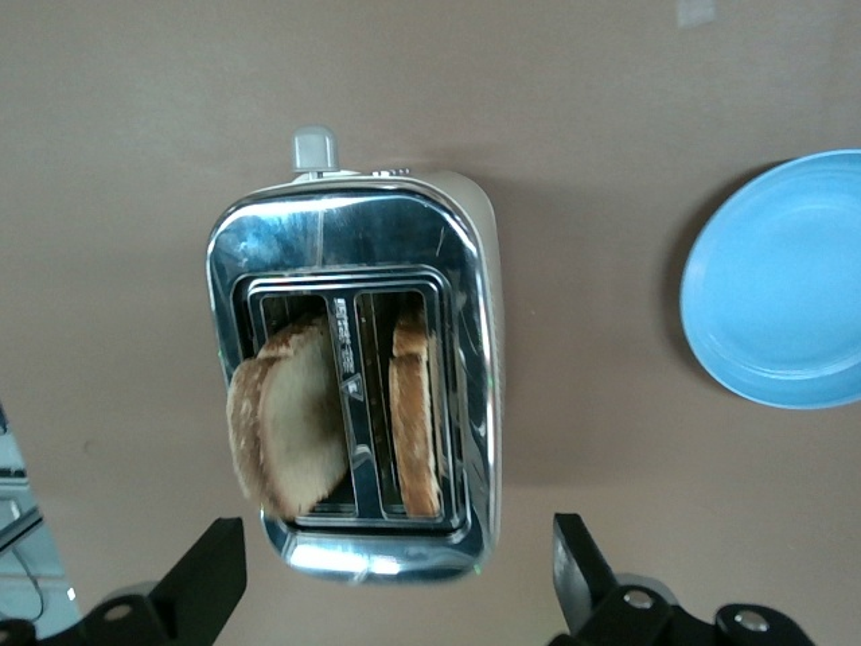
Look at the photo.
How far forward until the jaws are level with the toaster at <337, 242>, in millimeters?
102

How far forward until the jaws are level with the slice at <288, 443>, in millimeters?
105

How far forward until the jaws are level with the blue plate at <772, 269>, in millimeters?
246

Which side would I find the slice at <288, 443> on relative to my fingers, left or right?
left

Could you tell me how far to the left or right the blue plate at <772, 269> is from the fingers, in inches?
10.7 right

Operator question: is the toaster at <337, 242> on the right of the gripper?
No.

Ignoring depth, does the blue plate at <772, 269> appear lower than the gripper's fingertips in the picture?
No.

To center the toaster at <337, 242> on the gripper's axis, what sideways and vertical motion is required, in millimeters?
38 left / 96 up

